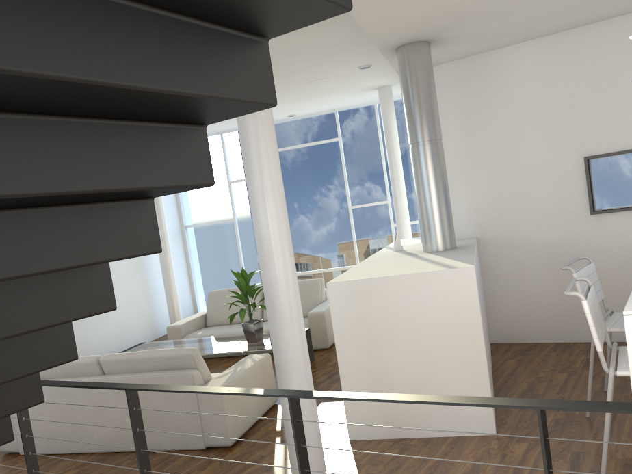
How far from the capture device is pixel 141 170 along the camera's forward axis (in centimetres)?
146

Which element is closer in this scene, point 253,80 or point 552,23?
point 253,80

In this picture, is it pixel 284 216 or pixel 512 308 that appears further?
pixel 512 308

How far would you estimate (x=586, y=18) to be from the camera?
158 inches

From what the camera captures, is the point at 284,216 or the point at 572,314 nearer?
the point at 284,216

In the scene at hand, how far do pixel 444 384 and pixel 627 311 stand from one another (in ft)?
3.81

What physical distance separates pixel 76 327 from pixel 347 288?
3798 mm

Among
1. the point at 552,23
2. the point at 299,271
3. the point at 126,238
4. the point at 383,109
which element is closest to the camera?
the point at 126,238

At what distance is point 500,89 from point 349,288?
228cm

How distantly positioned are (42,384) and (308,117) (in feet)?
19.0

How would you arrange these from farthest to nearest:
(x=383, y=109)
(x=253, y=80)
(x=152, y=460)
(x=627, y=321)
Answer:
(x=383, y=109), (x=152, y=460), (x=627, y=321), (x=253, y=80)

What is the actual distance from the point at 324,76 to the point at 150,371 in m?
3.16

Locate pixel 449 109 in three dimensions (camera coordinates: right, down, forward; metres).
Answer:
(1.03, -0.98, 4.72)

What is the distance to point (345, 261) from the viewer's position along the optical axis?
768 cm

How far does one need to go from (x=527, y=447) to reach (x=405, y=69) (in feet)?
7.91

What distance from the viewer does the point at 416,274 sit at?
3010 millimetres

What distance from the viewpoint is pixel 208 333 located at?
225 inches

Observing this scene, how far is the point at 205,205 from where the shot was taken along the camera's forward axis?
8122 mm

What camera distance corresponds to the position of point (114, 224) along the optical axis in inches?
66.3

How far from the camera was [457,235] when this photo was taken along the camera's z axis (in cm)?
479

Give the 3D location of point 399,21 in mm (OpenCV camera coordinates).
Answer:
(464, -1203, 3434)

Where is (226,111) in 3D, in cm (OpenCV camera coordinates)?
(-22, -31, 152)

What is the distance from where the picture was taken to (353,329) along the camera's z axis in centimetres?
312
